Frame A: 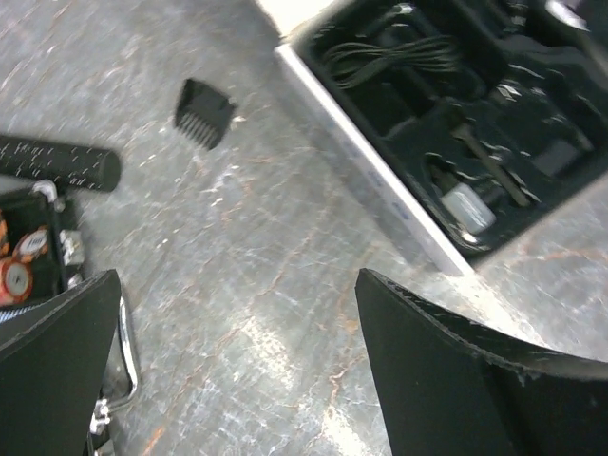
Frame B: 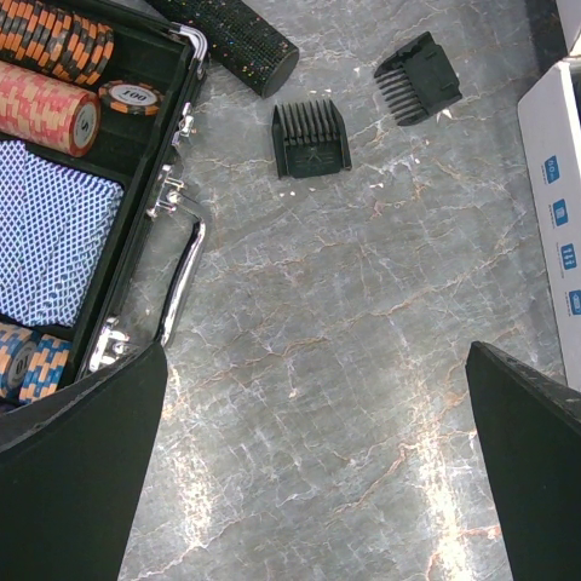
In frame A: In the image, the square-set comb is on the left.
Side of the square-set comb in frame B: right.
